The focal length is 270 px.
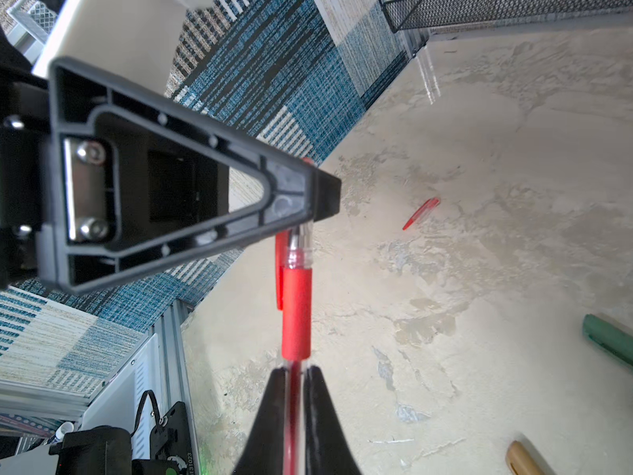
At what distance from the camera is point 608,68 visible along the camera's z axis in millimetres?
309

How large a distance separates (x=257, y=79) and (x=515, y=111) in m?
0.38

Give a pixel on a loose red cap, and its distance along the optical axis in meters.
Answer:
[419, 212], 0.343 meters

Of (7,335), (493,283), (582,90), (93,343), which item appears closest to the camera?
(493,283)

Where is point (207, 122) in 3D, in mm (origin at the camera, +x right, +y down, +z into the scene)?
(-31, -30, 72)

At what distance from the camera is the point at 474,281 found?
274mm

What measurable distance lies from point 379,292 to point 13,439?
2.435 ft

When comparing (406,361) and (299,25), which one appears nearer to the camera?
(406,361)

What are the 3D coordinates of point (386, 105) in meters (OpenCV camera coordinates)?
(0.125, -0.225, 0.496)

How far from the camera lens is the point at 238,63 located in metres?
0.44

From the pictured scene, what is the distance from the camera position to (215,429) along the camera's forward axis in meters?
0.35

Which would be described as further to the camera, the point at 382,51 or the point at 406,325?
the point at 382,51

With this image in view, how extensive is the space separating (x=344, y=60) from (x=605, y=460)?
0.59 metres

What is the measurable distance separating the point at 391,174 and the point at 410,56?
1.186 feet

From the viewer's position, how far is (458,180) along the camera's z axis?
1.110 feet

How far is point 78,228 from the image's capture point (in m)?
0.08

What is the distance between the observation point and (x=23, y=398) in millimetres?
468

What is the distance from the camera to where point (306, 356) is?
0.09 m
